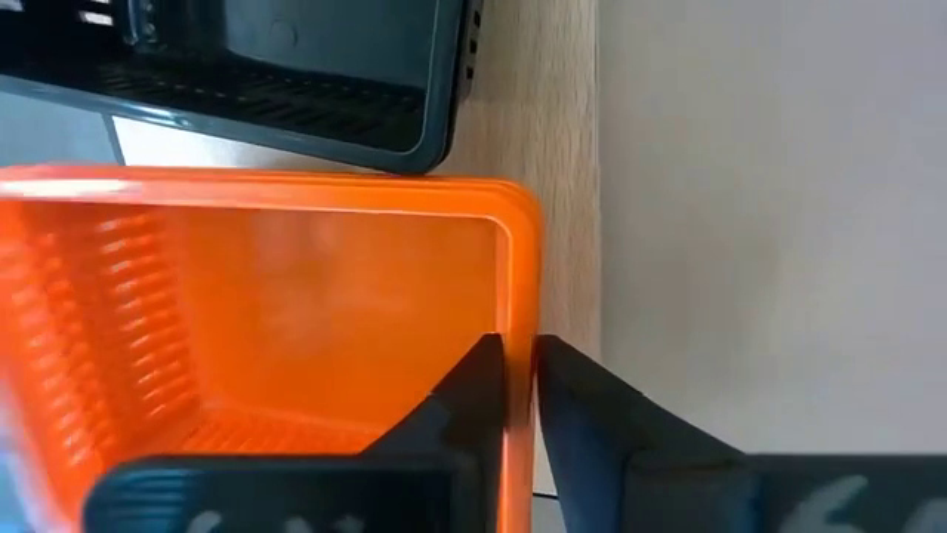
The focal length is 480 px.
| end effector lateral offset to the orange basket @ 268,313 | left 3.4 inches |
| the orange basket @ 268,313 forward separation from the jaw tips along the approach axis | 2.4 inches |
